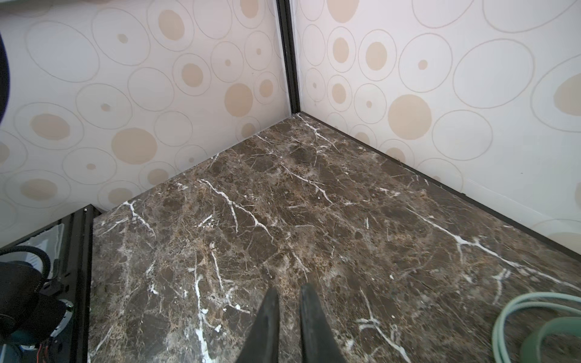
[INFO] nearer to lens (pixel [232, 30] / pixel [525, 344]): Pixel [525, 344].
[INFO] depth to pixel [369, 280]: 34.6 centimetres.
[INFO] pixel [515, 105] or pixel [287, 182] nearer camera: Pixel [515, 105].
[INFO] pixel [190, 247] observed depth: 43.8 centimetres.
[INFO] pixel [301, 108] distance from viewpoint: 82.3 centimetres.
